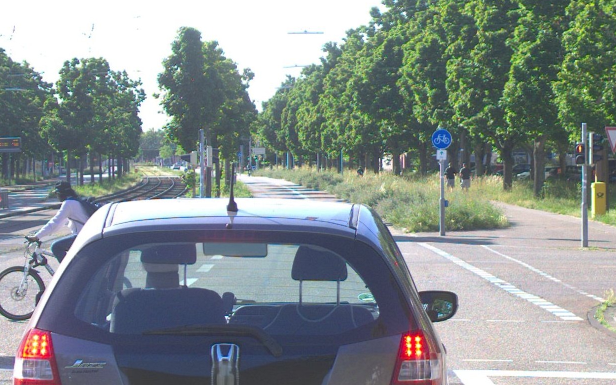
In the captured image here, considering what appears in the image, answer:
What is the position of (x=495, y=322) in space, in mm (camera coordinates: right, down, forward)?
(2319, 1594, 21164)

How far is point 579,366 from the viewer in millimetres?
16161

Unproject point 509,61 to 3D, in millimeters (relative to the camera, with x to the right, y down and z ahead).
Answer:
(8851, -5743, 75303)

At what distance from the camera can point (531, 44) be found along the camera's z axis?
69.0m

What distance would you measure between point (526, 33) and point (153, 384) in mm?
70709

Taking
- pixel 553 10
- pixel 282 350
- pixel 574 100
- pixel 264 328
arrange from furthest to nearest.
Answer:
1. pixel 553 10
2. pixel 574 100
3. pixel 264 328
4. pixel 282 350

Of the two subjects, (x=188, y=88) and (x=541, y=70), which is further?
(x=541, y=70)

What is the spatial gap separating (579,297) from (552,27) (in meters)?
41.9

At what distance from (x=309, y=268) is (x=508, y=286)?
22094 millimetres

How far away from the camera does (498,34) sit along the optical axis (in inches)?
2970

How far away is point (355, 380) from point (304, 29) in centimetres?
6861

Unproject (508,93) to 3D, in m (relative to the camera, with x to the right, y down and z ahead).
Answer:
(9.28, -4.58, 79.35)

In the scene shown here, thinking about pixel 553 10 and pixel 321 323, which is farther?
pixel 553 10

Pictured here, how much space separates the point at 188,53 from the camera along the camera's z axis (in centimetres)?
5683

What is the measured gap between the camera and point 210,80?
5641 centimetres

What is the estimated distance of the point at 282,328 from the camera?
23.1 feet

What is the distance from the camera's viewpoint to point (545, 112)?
6633 centimetres

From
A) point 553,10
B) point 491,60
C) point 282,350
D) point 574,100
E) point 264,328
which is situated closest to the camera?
point 282,350

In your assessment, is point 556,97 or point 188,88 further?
point 556,97

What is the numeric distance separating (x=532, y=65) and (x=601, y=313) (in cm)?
4385

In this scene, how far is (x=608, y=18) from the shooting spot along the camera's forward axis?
53540mm

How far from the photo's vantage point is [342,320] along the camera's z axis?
7.19m

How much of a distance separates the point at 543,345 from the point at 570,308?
18.6ft
